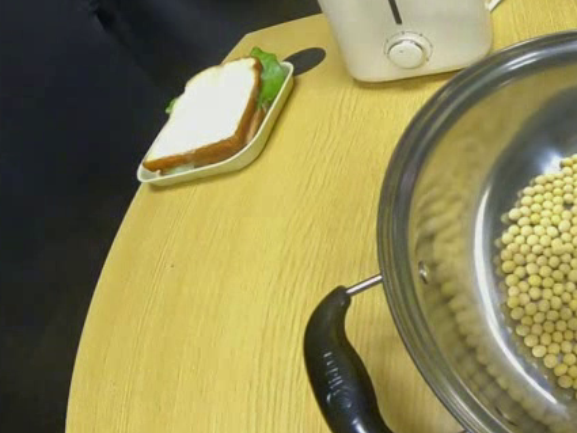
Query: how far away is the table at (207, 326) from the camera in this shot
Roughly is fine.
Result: approximately 274 mm
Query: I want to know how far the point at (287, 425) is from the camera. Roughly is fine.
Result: approximately 207 mm
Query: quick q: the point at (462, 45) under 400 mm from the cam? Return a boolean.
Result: true
